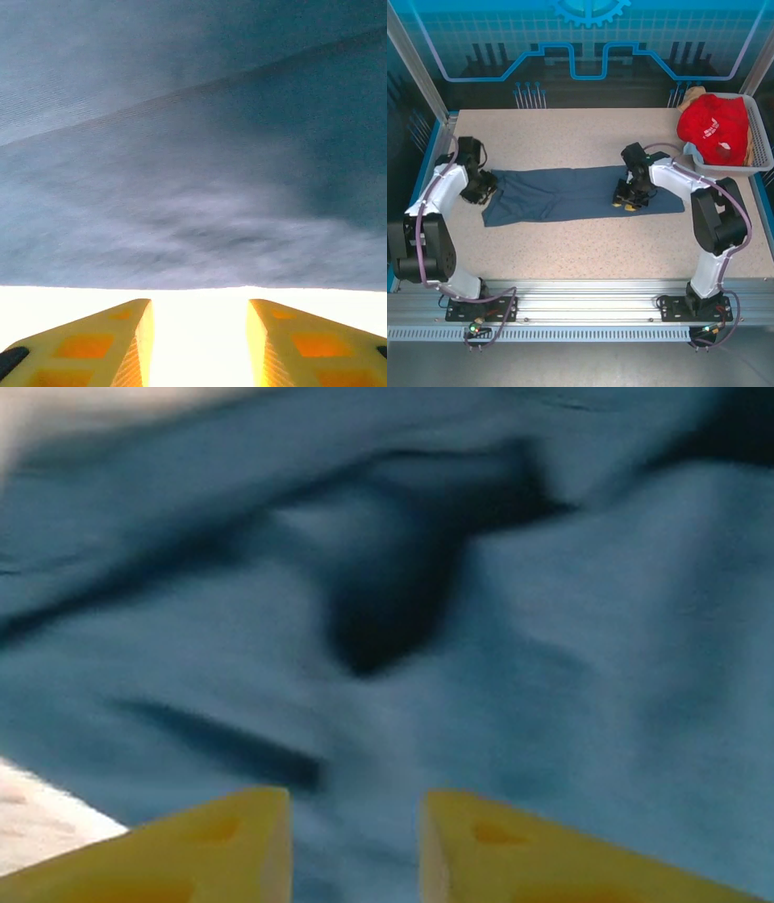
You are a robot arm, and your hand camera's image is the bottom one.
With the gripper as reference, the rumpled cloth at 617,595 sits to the right.
